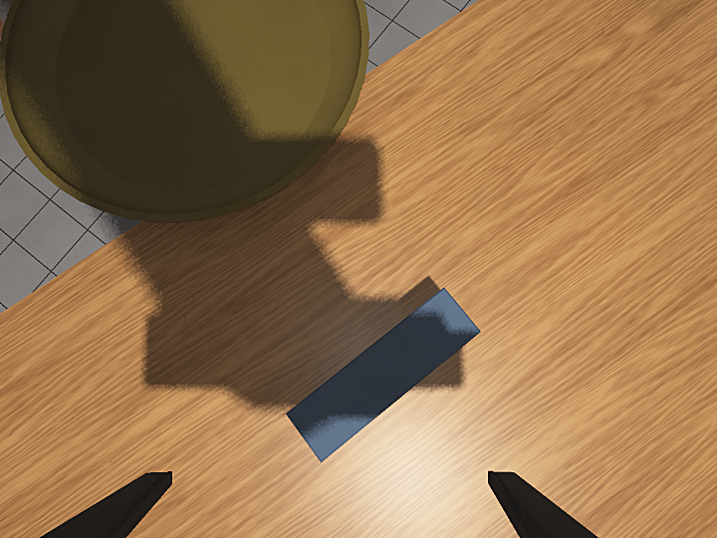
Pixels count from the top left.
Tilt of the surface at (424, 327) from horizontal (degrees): 0
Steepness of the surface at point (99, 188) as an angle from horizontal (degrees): 34
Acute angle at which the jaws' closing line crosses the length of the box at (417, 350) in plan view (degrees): 38
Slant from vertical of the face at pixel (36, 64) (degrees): 62
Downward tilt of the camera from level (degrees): 80
